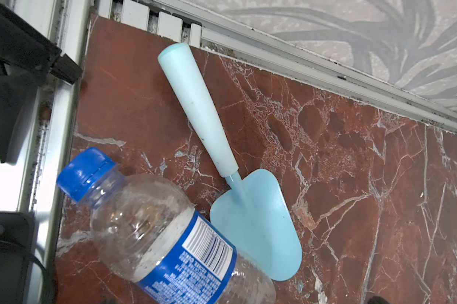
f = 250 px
### If this photo were rotated 180 degrees, would the bottle @ (159, 245) end up right of centre?
(a) yes (b) no
a

### Towing the light blue trowel and the blue cap @ (92, 164) away from the lens together, is the blue cap @ (92, 164) the trailing one?
(a) no (b) yes
b

### Sorting items by how far they are from the camera, closest first, does the light blue trowel come after the bottle @ (159, 245)?
(a) yes (b) no
a

### If you cut the picture in two and binned the half with the blue cap @ (92, 164), which half, right or left, did you bin?
(a) right (b) left
b

### If the blue cap @ (92, 164) gets towed away from the middle of the image, which side goes last, left or right?
(a) left (b) right
b

### If the picture loses rows of pixels from its bottom, does the blue cap @ (92, 164) outlast the light blue trowel?
(a) no (b) yes
b

